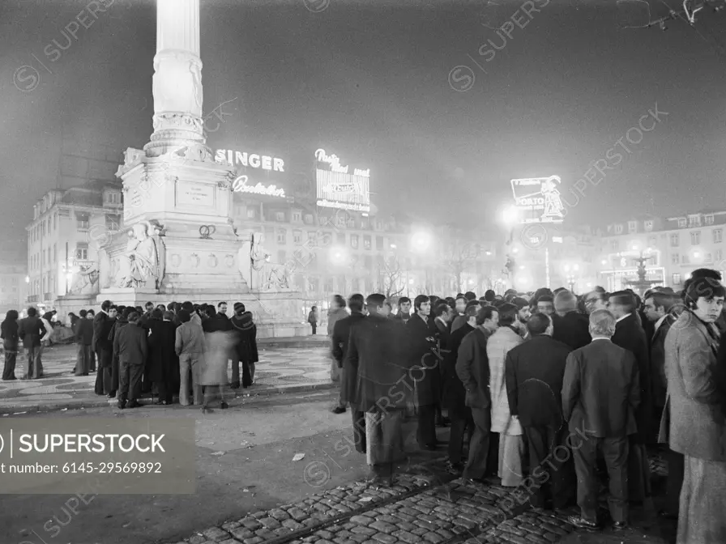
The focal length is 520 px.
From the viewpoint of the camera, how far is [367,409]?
6.39 m

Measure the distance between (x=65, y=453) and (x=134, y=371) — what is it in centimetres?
296

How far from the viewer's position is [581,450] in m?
4.86

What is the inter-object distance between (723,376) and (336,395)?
8231mm

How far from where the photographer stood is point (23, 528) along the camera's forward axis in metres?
5.01

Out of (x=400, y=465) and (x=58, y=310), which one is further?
(x=58, y=310)

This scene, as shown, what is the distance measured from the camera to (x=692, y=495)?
4.15 meters

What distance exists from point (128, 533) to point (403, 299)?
20.7 ft

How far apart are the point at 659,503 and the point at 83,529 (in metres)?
5.77

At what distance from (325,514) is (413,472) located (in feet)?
5.23

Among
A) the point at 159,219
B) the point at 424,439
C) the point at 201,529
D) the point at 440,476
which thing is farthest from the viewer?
the point at 159,219

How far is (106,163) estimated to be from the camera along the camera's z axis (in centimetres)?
6708

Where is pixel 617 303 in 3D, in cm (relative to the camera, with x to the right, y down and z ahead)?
(297, 37, 594)

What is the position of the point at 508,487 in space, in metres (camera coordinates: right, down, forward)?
(1.64, 2.43, 5.74)

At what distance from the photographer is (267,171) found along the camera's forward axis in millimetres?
77653

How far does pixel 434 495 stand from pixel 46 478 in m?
4.65

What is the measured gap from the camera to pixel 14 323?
14008 millimetres

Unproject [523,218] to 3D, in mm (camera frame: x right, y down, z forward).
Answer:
(20755, -6872, 66227)

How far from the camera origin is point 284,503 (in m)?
5.48

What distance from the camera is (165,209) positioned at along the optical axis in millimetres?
21914

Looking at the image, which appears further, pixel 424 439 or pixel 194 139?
pixel 194 139

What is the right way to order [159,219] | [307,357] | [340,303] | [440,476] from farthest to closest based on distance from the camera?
[159,219] → [307,357] → [340,303] → [440,476]

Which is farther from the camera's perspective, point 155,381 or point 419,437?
point 155,381
